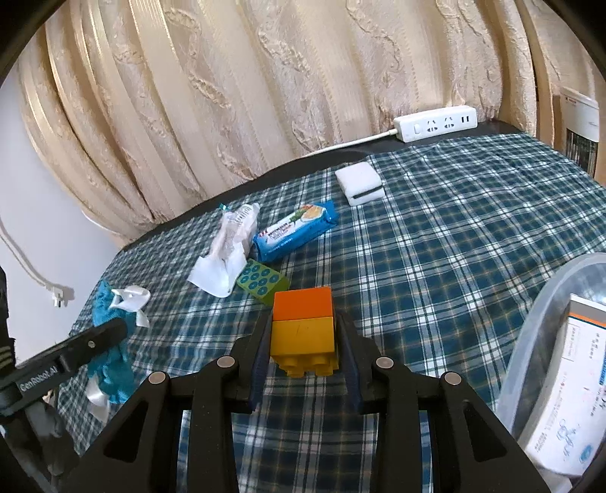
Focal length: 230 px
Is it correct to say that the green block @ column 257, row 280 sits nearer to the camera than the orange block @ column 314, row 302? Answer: no
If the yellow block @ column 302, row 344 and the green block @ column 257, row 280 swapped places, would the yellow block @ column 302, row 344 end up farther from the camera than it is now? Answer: yes
